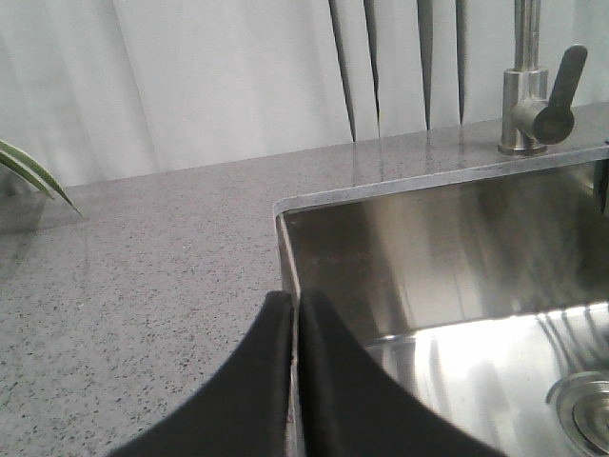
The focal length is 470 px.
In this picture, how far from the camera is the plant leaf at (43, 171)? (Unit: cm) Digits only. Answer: 48.3
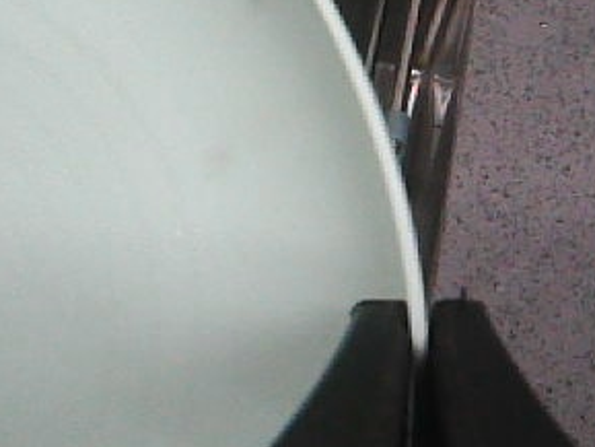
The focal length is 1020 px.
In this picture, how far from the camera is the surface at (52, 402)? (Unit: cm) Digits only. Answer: 16.4
